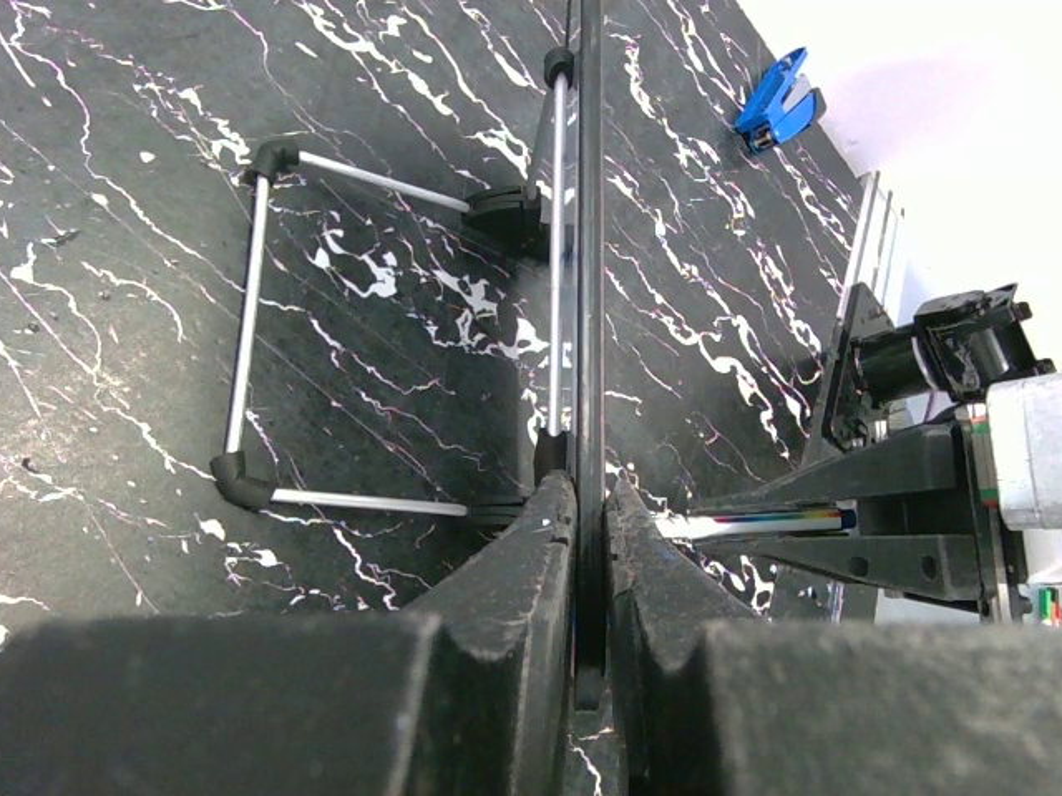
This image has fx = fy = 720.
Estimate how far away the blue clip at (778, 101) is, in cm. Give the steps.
True size ≈ 5.7 cm
Endpoints: (763, 79), (800, 132)
Size in the image = sqrt((800 - 763)^2 + (132 - 79)^2) = 65 px
Distance from the camera = focal length * true size / size in the image = 720 * 5.7 / 65 = 63.1 cm
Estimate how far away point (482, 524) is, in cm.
33.5
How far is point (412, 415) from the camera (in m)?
0.324
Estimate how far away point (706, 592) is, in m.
0.084
